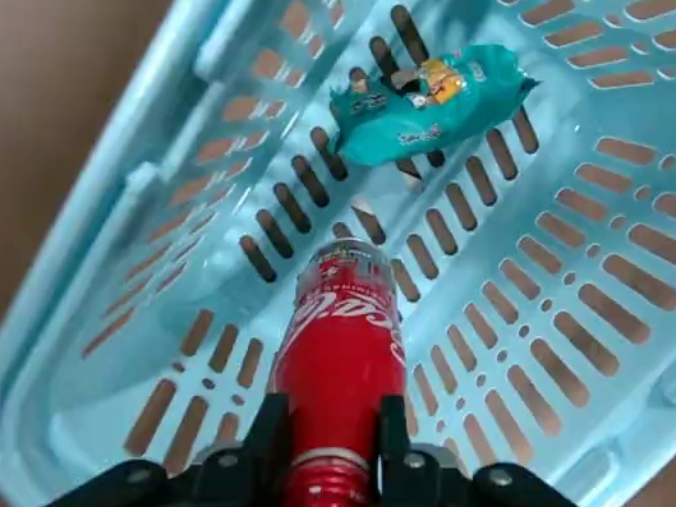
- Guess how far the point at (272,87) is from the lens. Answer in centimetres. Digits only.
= 23.3
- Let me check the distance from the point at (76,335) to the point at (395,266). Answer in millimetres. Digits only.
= 212
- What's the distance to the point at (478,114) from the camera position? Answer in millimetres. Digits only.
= 270
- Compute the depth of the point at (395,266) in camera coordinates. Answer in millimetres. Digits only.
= 346
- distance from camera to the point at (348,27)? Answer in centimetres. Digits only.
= 29.1
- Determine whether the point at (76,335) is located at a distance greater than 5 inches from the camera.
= Yes.
